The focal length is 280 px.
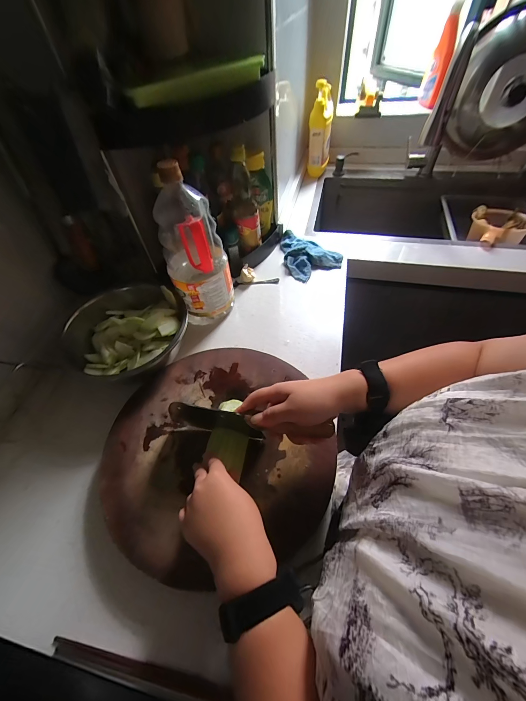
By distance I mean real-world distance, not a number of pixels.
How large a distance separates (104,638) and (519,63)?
4.604ft

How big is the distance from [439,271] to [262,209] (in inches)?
18.34

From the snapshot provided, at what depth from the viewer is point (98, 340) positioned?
55.0cm

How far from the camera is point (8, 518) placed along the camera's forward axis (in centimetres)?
41.8

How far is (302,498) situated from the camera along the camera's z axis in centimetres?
37.6

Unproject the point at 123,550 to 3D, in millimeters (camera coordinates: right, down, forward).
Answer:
(-174, 249, 345)

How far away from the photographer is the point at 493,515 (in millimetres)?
161

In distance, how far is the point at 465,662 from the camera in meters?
0.130

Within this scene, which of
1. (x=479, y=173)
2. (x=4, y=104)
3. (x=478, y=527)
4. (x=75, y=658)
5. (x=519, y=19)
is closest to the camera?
(x=478, y=527)

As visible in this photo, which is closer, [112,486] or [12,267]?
[112,486]

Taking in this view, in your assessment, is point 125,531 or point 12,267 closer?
point 125,531

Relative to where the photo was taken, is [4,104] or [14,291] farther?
[14,291]

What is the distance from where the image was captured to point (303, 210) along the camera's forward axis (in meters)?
0.963

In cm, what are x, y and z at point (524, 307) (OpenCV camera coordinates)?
(66.1, -10.9, 70.0)

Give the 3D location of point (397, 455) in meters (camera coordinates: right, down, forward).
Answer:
(0.119, 0.093, 0.245)

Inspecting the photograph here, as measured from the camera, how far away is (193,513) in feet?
0.949

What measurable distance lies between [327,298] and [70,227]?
51.7 cm

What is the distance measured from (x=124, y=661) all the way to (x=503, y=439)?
1.478 feet

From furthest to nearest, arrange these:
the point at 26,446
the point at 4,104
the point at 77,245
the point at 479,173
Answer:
the point at 479,173 → the point at 77,245 → the point at 26,446 → the point at 4,104

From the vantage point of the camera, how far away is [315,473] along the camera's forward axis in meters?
0.386

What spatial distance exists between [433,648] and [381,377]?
0.228 metres

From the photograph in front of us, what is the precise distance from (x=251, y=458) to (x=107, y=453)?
0.724ft

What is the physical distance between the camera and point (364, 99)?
3.153ft
